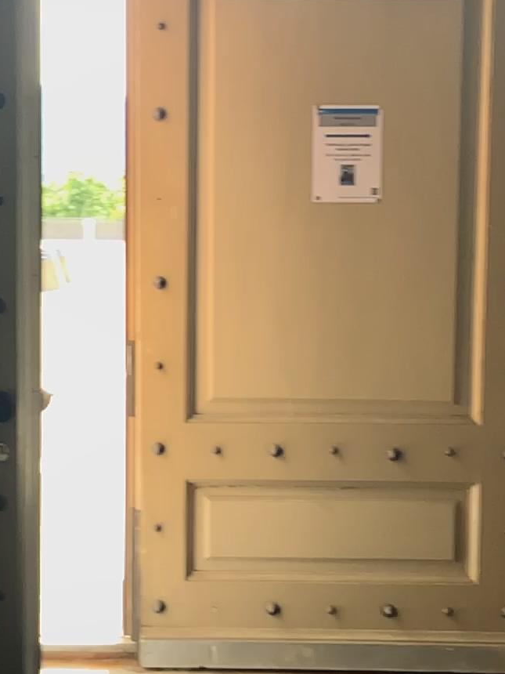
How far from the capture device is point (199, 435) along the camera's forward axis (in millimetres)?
3932

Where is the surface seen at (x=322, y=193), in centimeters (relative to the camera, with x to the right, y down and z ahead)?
(22, -44, 384)

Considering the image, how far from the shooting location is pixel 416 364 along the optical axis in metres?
3.91

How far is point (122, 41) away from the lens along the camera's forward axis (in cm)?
380

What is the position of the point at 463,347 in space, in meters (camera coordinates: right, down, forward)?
(0.65, 0.03, 3.89)

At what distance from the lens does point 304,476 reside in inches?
156

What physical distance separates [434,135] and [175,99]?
797 millimetres

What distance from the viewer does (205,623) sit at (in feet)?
13.1

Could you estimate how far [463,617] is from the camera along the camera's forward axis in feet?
13.2

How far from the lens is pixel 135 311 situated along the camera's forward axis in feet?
12.7

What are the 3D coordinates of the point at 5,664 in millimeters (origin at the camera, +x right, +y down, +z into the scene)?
(-643, 851, 3291)

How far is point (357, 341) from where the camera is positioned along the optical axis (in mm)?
3898

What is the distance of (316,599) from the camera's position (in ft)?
13.1
